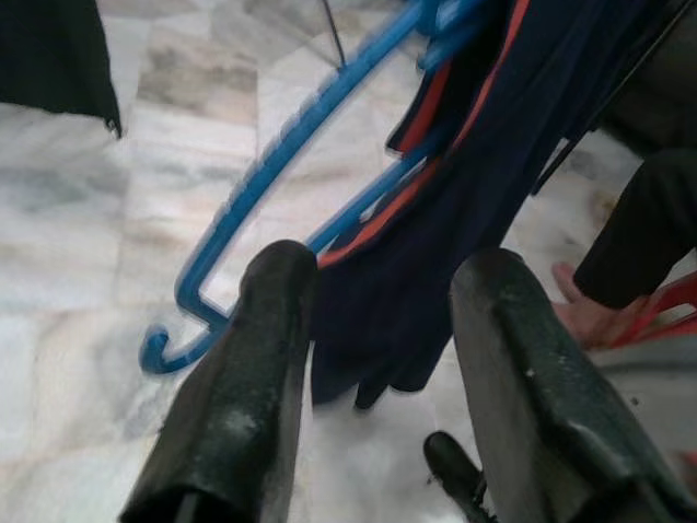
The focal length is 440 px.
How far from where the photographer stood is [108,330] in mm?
781

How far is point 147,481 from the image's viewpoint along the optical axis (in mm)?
62

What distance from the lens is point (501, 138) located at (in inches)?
7.48

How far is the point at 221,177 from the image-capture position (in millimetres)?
1015

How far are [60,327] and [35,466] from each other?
22.6 centimetres

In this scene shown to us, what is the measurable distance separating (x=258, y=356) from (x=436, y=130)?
0.511ft

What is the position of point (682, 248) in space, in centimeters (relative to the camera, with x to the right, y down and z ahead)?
(51.8, -1.9, 68.1)

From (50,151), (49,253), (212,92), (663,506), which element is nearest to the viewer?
(663,506)

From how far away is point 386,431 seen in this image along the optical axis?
30.42 inches

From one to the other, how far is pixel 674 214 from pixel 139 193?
978 mm

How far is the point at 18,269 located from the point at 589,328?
1117 mm

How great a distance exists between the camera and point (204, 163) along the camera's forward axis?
103.1 centimetres

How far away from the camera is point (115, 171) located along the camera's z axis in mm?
978

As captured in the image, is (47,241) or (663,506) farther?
(47,241)

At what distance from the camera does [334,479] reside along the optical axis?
708 millimetres

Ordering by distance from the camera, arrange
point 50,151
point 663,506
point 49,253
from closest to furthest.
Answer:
point 663,506, point 49,253, point 50,151

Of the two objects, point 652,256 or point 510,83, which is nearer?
point 510,83

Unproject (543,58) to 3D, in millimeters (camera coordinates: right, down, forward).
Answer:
(73, -76, 165)

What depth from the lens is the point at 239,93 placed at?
1193mm

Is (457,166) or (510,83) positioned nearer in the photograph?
(510,83)

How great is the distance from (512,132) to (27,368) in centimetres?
83.6

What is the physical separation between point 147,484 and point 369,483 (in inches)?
28.92

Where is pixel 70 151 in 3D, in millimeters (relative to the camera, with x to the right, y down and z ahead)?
(-623, -247, 990)
